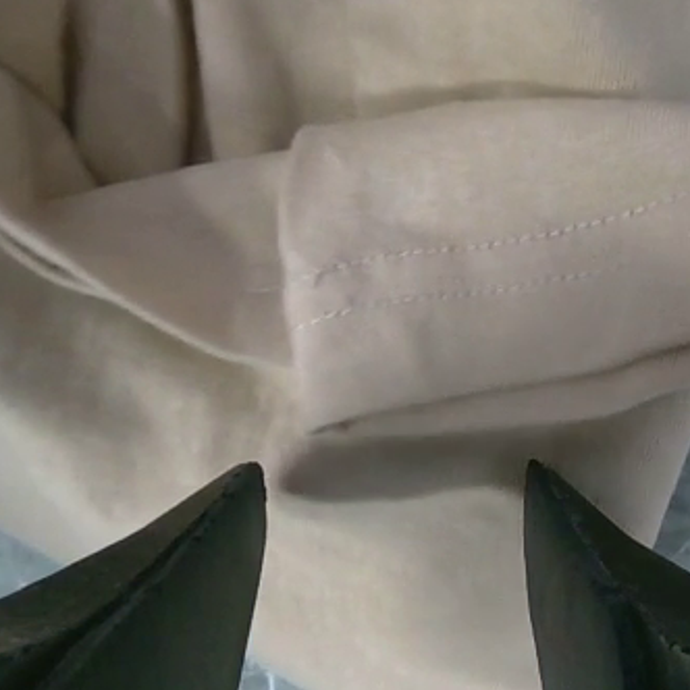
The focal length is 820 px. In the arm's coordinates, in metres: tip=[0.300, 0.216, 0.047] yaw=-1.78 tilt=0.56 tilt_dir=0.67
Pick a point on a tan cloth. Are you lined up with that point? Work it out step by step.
Tan cloth: at (466, 235)
Spot straight below the gripper: (398, 473)
Gap right in the image ≈ 0.012 m
Gap up in the image ≈ 0.049 m
Image right, in the arm's axes = (cos(yaw), sin(yaw)) = (cos(-1.78), sin(-1.78)) = (-0.208, -0.978)
Image up, in the arm's axes = (-sin(yaw), cos(yaw)) = (0.978, -0.208)
Move = gap right × image right + gap up × image up = 0.012 × (-0.208, -0.978) + 0.049 × (0.978, -0.208) = (0.045, -0.022) m
New position = tip + move = (0.300, 0.216) + (0.045, -0.022) = (0.345, 0.194) m
Distance to move = √(0.045² + (-0.022)²) = 0.050 m
Lined up (within 0.02 m)? 0.050 ≥ 0.02, so no
